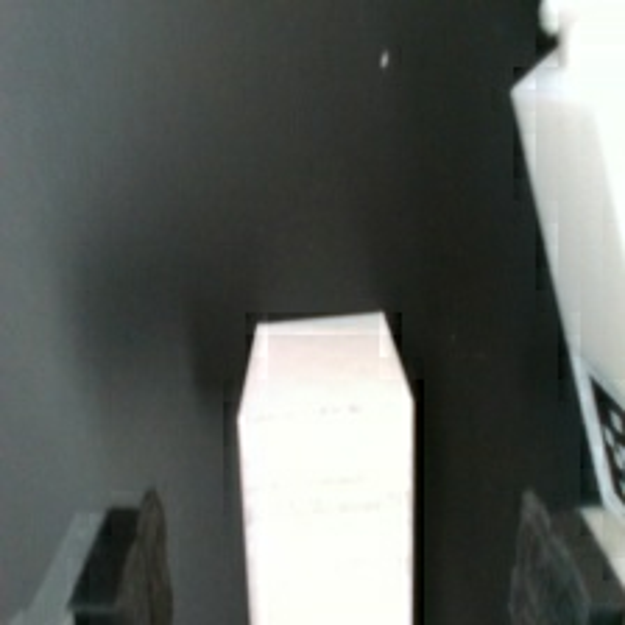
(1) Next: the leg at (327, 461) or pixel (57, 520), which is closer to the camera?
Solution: The leg at (327, 461)
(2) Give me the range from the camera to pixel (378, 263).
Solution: 10.4 centimeters
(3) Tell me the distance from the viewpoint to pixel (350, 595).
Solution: 8.3 centimeters
